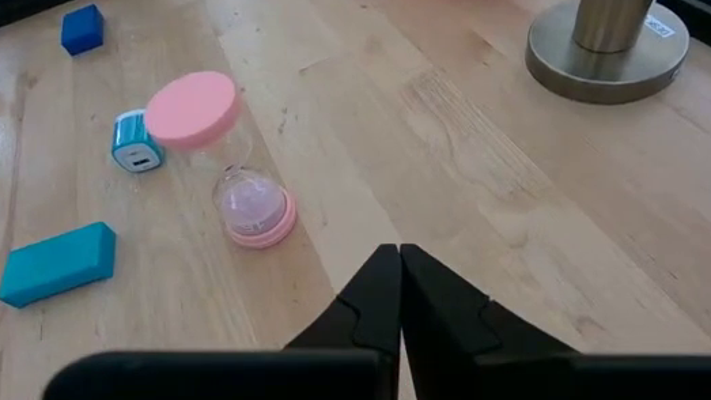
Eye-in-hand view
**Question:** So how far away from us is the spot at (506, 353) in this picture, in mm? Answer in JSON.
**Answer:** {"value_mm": 57}

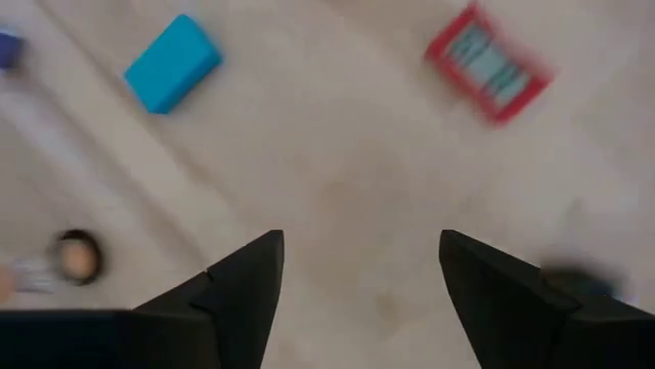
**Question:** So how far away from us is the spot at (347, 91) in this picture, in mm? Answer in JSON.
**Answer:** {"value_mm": 213}

